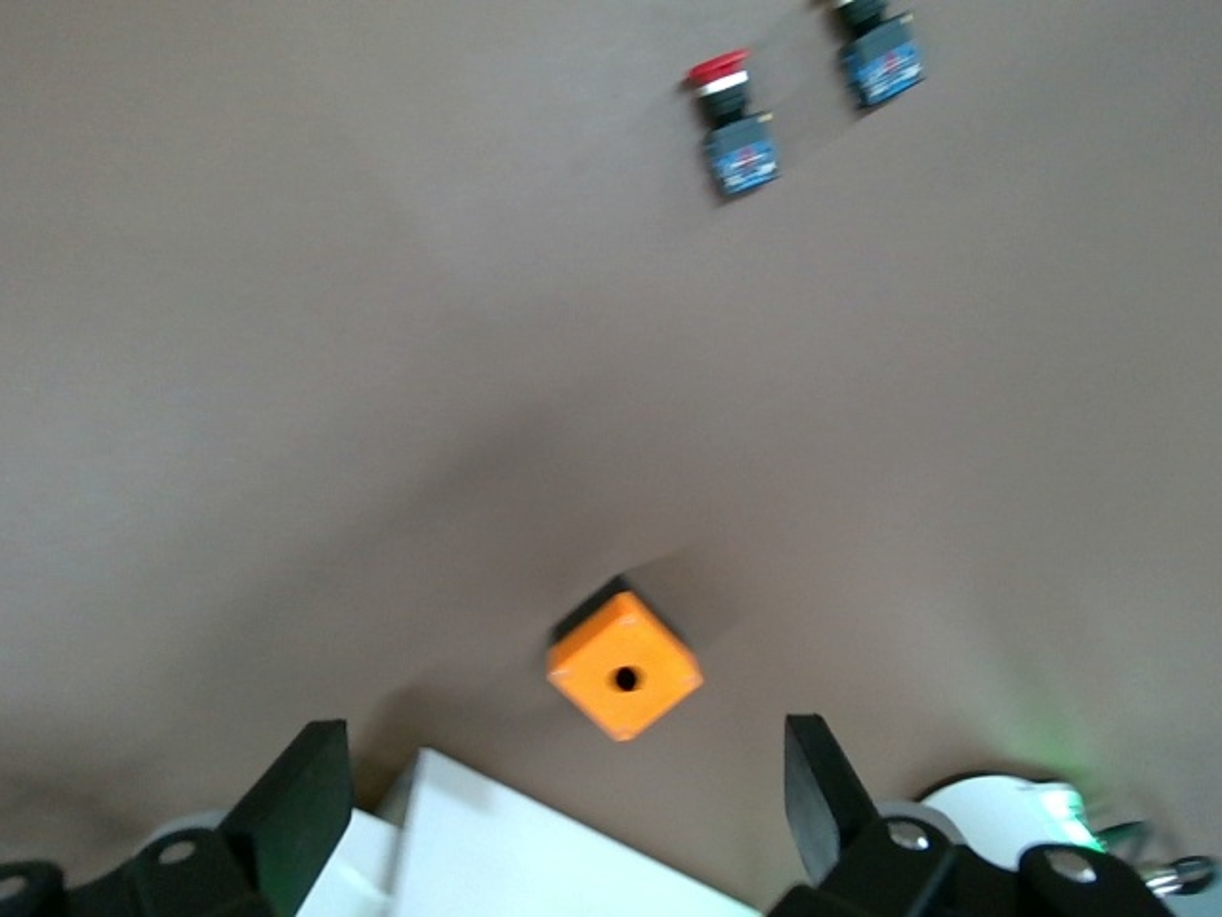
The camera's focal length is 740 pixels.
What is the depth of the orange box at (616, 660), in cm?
54.4
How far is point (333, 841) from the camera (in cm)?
14.1
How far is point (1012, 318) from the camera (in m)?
0.521
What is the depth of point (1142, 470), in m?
0.568
